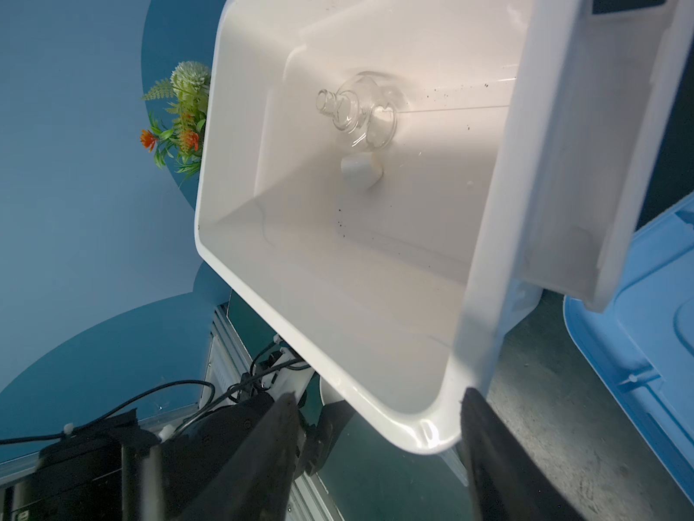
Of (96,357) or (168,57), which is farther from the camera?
(96,357)

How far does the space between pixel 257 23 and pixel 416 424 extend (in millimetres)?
337

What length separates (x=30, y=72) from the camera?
454 mm

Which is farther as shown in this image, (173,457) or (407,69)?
(407,69)

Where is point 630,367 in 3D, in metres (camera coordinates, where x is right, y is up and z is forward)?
(0.190, -0.067, 0.183)

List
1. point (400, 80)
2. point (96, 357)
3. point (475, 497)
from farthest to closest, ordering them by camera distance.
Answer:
point (96, 357)
point (400, 80)
point (475, 497)

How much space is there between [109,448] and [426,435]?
0.22 m

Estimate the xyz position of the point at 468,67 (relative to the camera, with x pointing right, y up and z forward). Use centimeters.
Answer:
(10.9, 16.1, 24.0)

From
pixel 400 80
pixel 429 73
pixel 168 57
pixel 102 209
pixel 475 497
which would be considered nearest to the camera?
pixel 475 497

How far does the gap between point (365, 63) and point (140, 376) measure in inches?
31.62

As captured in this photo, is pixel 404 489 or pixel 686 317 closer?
pixel 686 317

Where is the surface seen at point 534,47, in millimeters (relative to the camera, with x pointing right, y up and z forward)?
(57, 61, 80)

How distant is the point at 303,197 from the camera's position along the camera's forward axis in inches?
14.42

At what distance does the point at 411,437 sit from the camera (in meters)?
0.12

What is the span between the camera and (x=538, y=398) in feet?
0.75

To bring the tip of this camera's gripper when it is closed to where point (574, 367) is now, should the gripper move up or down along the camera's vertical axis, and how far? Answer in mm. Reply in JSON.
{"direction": "down", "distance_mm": 31}

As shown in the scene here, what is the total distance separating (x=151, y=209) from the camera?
614 millimetres

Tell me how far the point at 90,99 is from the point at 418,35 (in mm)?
554

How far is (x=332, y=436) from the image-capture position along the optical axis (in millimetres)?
312

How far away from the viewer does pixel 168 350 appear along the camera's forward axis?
760mm

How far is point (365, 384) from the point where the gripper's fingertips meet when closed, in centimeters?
4.7

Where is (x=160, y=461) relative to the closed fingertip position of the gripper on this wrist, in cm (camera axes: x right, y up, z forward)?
(-11.9, -6.8, 9.8)

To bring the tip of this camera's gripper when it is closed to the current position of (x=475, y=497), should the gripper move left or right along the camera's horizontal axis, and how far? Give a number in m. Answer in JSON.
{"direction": "right", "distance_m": 0.029}

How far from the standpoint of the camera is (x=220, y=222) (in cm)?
32.5

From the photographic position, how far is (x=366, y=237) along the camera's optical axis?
365 mm

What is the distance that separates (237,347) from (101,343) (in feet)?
0.88

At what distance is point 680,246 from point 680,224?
1.3 cm
